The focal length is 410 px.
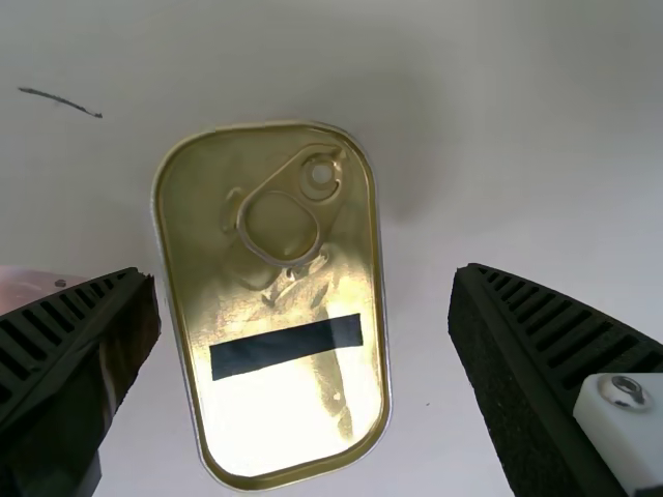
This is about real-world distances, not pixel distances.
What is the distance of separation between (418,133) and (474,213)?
0.043 meters

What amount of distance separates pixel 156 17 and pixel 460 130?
11.4 centimetres

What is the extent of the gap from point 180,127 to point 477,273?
0.338 feet

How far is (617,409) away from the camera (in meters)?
0.061

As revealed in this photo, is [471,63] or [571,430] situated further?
[471,63]

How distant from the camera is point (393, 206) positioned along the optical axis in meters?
0.158

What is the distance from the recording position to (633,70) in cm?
17.4

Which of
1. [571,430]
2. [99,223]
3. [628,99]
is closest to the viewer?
[571,430]

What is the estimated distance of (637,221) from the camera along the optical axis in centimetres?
19.3

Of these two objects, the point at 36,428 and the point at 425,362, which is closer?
the point at 36,428

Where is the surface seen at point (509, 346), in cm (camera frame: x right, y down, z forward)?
(3.7, 2.2, 8.3)

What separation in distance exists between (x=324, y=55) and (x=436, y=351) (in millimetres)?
129

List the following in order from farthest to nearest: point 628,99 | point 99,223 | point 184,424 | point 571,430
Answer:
1. point 628,99
2. point 184,424
3. point 99,223
4. point 571,430

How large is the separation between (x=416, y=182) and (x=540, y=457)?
109mm

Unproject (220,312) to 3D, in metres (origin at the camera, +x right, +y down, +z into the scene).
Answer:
(-0.030, 0.019, 0.109)

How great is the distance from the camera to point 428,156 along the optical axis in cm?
15.8

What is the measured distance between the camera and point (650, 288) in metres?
0.205

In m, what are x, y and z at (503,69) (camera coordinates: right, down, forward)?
(0.068, -0.068, 0.158)

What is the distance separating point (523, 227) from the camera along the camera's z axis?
17.6cm

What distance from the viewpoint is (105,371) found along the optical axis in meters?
0.086

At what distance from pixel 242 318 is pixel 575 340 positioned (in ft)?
0.261

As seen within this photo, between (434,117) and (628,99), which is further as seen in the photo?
(628,99)

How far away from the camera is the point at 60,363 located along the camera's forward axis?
0.076 meters
